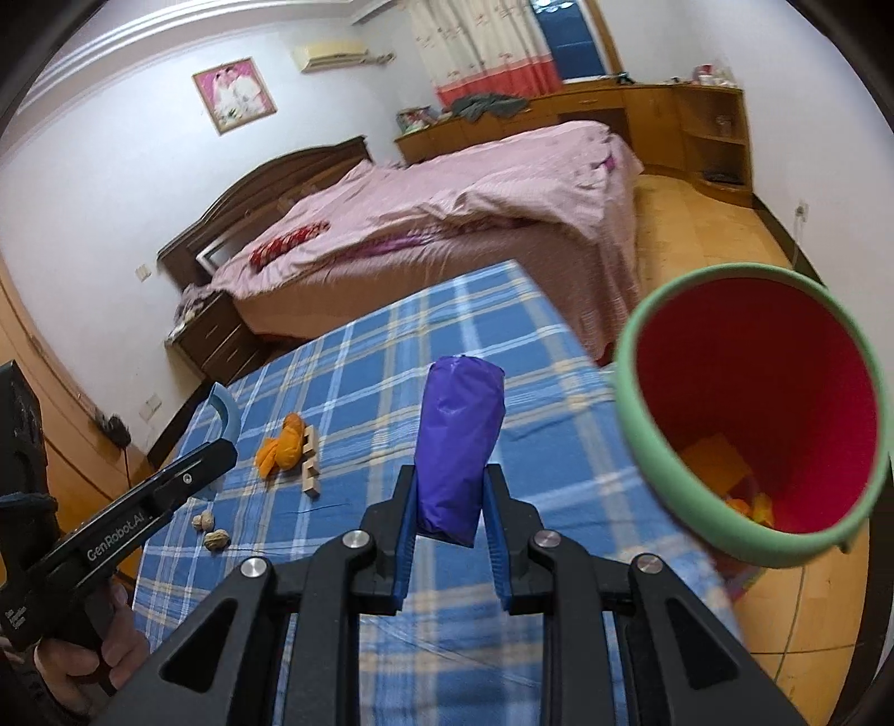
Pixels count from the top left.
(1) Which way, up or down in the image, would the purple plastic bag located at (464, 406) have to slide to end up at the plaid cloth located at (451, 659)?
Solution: down
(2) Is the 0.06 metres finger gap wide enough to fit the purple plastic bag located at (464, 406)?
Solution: yes
